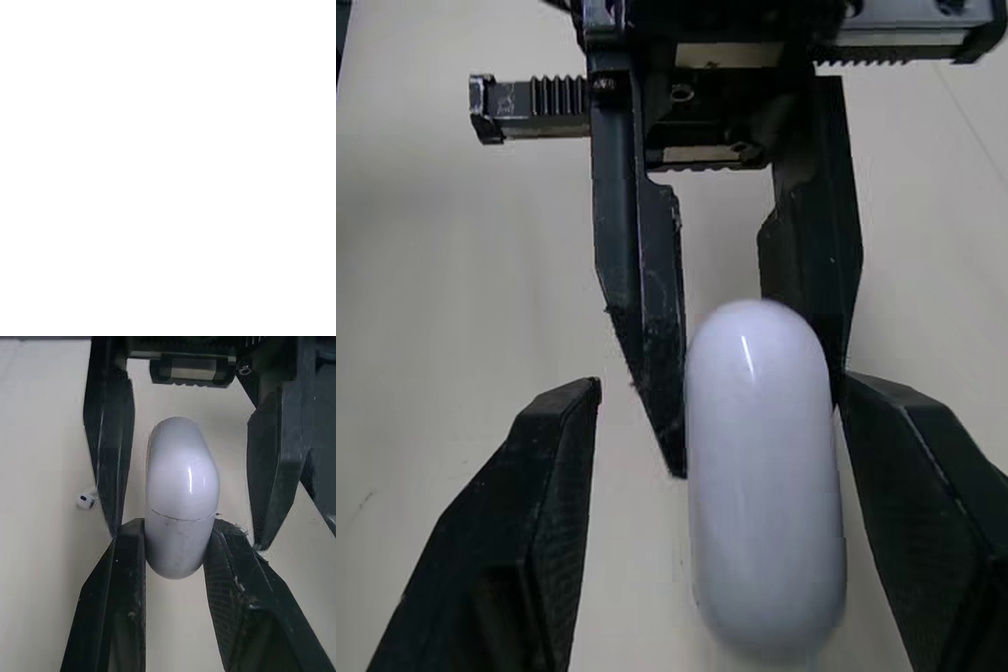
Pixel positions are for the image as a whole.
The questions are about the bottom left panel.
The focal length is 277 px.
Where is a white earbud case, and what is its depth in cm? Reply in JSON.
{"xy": [182, 489], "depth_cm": 7.0}
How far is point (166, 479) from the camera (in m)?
0.071
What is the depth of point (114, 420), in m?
0.094
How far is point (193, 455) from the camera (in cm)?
7.3
